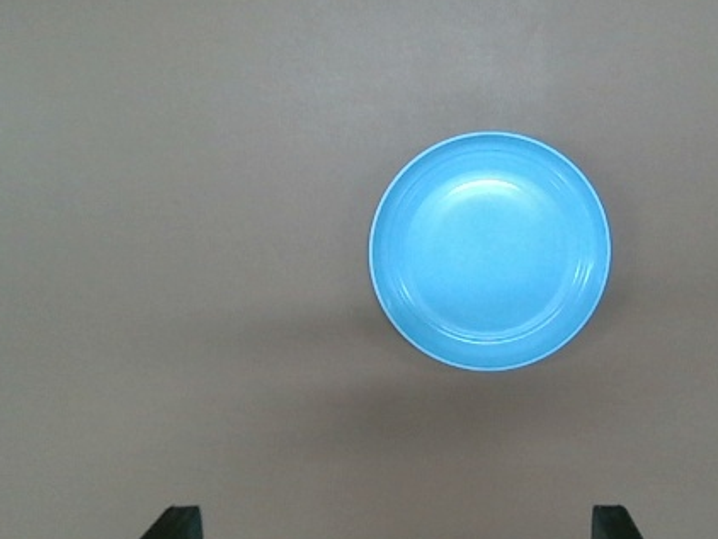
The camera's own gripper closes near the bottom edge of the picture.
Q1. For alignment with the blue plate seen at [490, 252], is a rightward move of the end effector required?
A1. Yes

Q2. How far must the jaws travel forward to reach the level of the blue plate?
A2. 0.401 m

